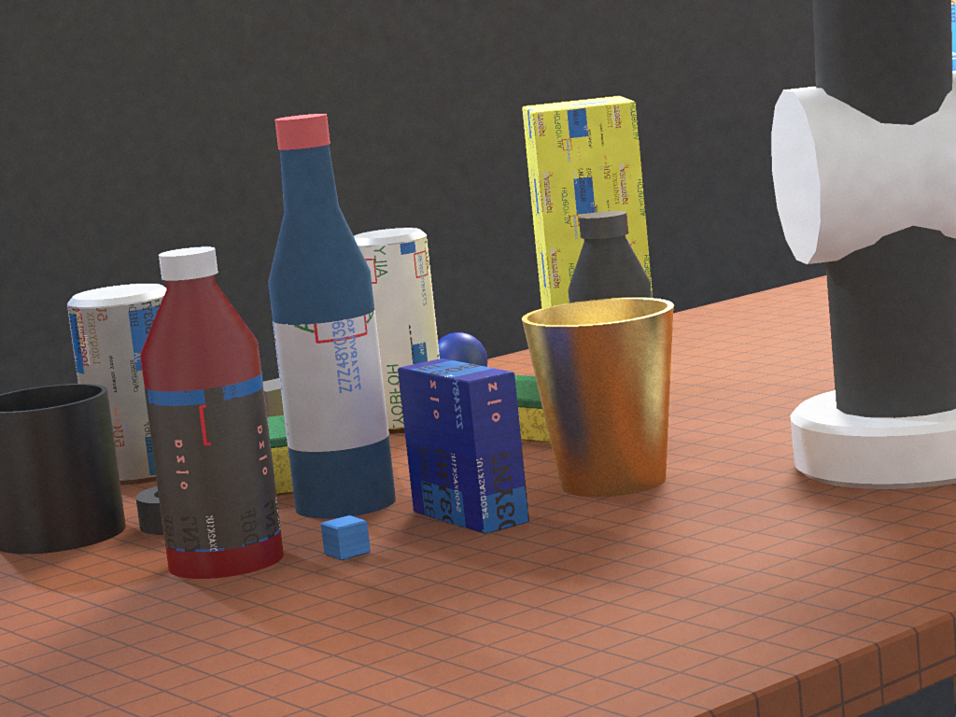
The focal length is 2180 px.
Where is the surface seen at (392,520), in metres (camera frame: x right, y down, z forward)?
(-0.049, 0.093, 1.250)

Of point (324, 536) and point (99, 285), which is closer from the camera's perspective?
point (324, 536)

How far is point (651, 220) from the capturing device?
2.255 metres

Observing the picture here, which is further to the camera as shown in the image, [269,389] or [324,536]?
[269,389]

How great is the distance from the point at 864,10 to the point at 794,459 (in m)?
0.262

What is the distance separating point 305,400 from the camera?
1.260 m

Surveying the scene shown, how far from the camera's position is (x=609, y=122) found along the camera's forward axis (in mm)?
1461

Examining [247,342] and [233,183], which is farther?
[233,183]

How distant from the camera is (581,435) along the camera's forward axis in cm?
124.6

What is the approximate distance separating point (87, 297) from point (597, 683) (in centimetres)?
58.4

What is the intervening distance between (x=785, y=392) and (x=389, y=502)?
0.334 meters

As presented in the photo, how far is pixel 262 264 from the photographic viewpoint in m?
1.962

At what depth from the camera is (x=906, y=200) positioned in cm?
118.8

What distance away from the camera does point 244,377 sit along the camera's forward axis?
116.0cm

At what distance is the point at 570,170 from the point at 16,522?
0.446 metres

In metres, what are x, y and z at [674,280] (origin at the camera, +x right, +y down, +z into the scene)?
(0.205, -0.081, 2.282)

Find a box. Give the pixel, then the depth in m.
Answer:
(464, 444), 1.200 m

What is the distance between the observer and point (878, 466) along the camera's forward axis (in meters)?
1.202
